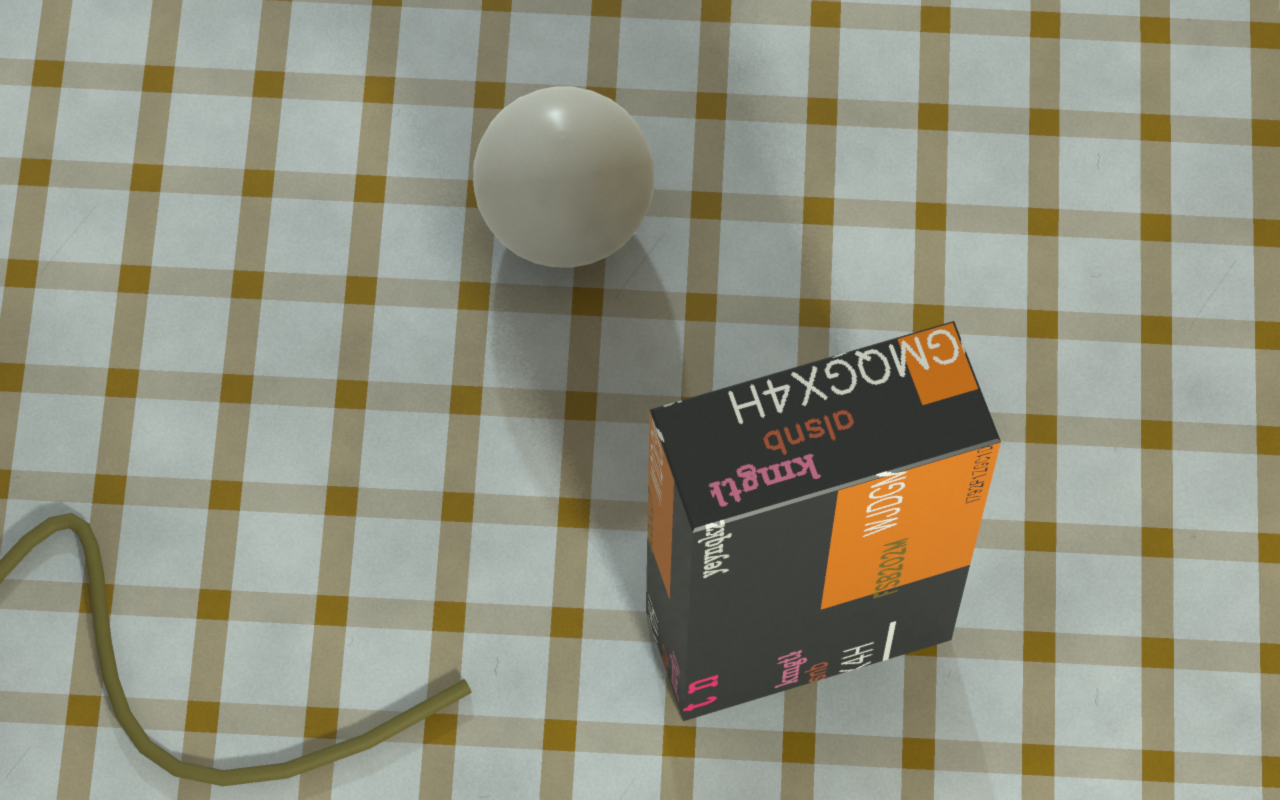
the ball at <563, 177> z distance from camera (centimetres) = 111
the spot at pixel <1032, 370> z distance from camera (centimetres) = 115
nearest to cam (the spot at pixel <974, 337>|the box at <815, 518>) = box at <815, 518>
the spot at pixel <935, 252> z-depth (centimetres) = 116
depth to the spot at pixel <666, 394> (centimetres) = 114
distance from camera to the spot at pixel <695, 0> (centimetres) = 120
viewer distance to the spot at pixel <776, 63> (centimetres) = 119
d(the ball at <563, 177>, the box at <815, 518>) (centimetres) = 18
